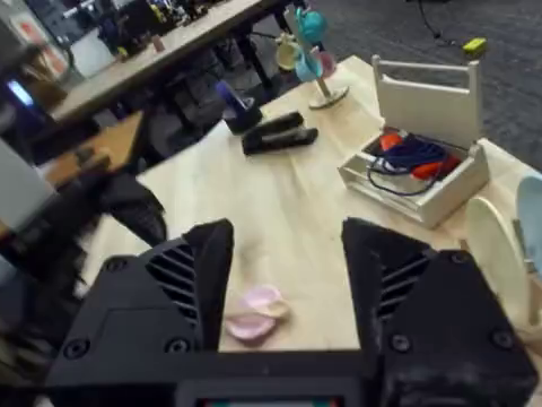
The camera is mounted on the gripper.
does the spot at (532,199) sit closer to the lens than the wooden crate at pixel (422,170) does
yep

